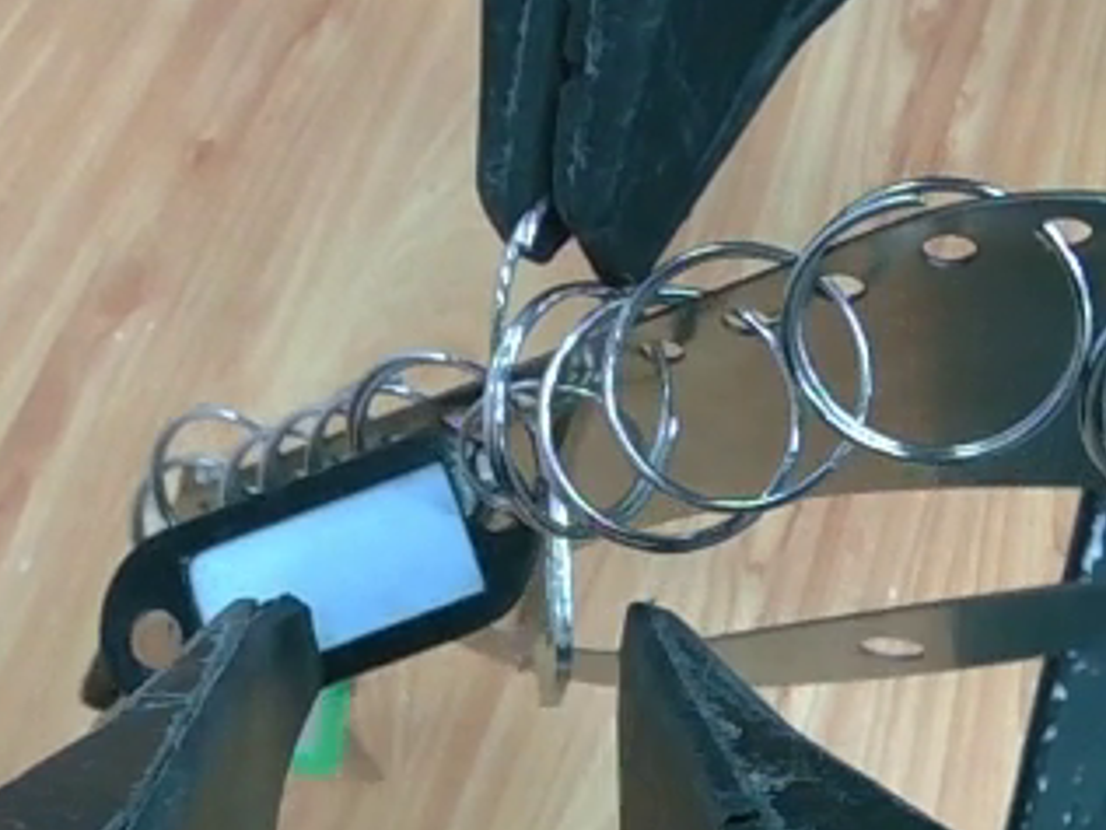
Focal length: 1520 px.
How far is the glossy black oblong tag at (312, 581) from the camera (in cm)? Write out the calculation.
Real size ≈ 2.1 cm
Edges: (278, 488), (347, 676)
Size in the image = √((347 - 278)² + (676 - 488)²) = 200 px
Depth = focal length × real size / size in the image = 1520 × 2.1 / 200 = 16.0 cm
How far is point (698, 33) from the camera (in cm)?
12.5
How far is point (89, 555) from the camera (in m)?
0.391
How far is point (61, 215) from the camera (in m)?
0.434
